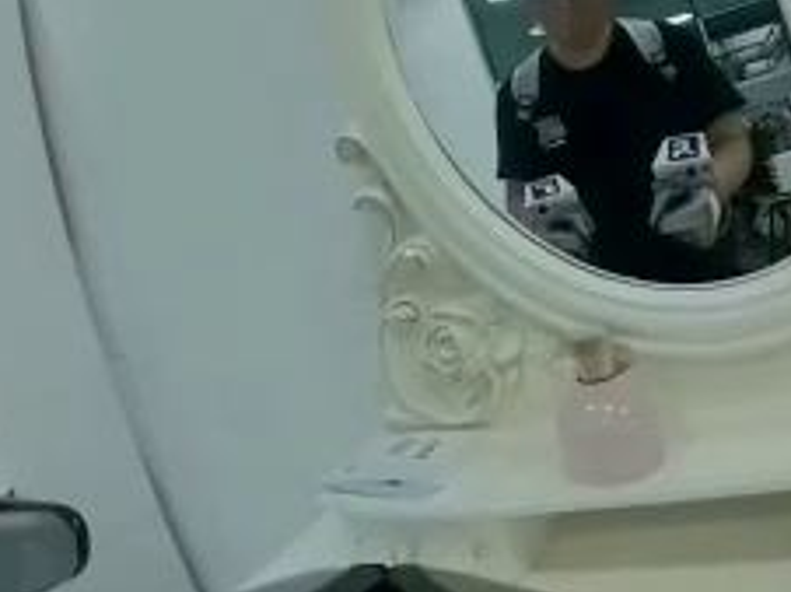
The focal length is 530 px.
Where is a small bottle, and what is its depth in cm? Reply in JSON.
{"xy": [603, 422], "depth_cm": 34.9}
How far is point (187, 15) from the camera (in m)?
0.622
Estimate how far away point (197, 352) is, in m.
0.766
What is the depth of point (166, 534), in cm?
94.1
